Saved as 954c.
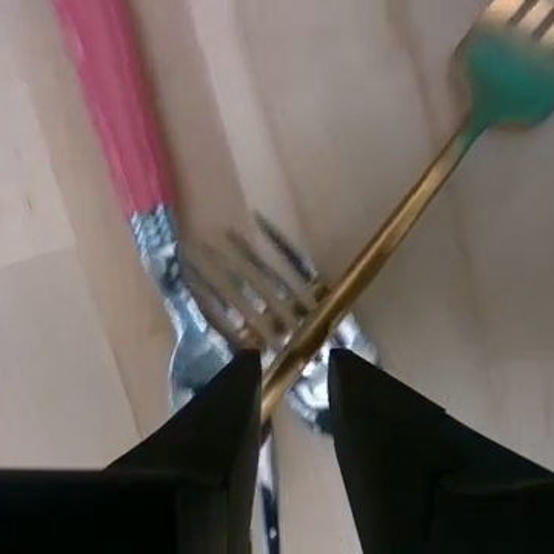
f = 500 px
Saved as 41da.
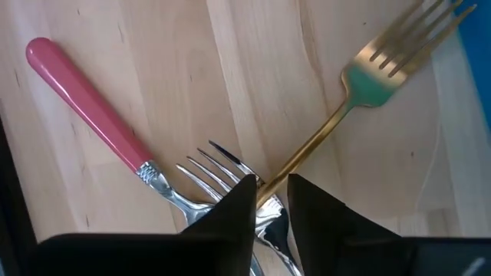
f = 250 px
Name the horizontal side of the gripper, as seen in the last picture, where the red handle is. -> left
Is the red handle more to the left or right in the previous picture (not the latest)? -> left
